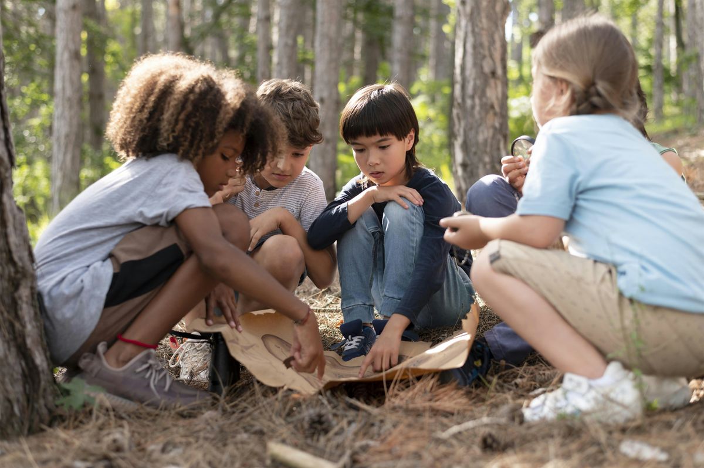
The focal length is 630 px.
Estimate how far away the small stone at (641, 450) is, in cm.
154.7
